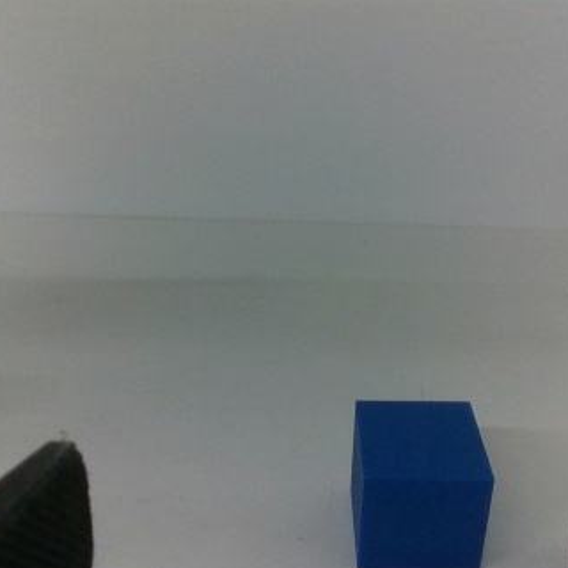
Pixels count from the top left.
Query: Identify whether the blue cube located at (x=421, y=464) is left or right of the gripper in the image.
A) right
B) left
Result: A
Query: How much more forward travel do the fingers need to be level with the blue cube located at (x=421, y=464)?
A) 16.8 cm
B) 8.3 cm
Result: A
